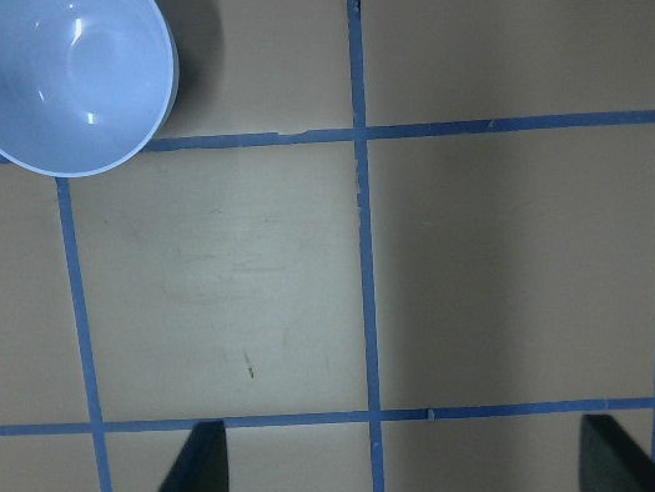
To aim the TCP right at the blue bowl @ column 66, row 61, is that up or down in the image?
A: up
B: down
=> A
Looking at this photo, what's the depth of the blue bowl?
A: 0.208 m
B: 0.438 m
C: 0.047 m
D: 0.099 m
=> B
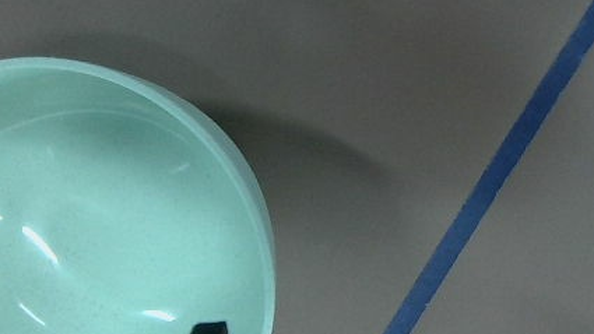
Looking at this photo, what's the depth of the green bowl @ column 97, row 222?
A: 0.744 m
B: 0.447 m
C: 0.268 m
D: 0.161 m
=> C
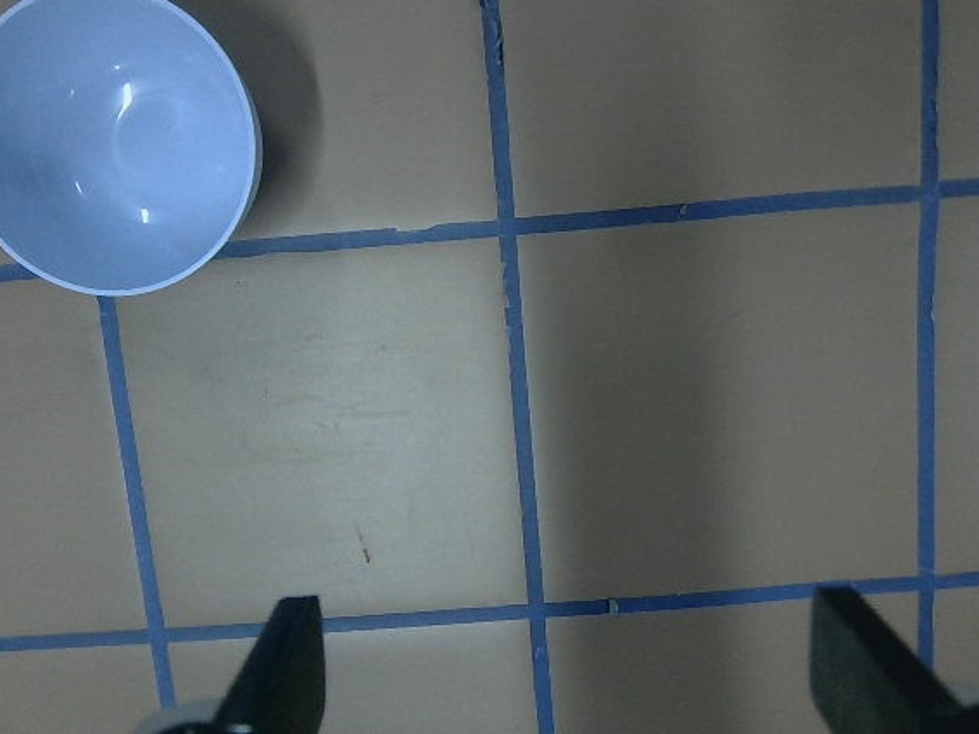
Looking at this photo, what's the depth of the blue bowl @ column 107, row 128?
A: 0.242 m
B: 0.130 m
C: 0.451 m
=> C
